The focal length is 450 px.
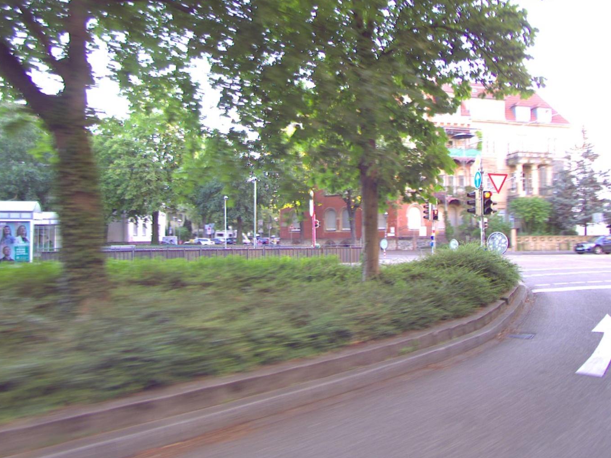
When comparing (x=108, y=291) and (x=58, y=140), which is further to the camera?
(x=108, y=291)

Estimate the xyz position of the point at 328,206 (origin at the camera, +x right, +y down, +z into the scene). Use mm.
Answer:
(2653, -2514, 52505)

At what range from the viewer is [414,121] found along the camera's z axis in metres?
10.5

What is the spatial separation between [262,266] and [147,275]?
99.0 inches

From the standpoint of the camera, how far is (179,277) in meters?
7.87

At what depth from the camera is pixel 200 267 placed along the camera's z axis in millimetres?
9106

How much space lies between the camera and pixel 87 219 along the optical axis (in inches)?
225

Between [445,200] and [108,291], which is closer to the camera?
[108,291]

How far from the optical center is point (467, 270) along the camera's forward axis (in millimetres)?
9896

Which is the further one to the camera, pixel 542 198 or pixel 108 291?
pixel 542 198

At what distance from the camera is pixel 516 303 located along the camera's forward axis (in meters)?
10.3

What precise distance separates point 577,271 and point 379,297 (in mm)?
13937

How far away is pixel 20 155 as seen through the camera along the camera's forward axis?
1615 inches

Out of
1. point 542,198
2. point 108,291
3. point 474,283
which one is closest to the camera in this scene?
point 108,291

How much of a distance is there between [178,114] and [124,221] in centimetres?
5139

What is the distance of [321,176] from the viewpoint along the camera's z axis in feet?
36.7

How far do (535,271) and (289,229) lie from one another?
108 feet

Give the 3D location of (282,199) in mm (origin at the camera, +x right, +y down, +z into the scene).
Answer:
(-398, -483, 7497)

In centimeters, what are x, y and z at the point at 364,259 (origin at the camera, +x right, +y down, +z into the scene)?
(128, 64, 986)

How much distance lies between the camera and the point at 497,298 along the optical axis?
919 cm

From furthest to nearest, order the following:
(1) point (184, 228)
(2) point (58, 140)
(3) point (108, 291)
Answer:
(1) point (184, 228)
(3) point (108, 291)
(2) point (58, 140)

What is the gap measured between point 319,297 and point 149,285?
283cm

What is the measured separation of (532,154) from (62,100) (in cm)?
5319
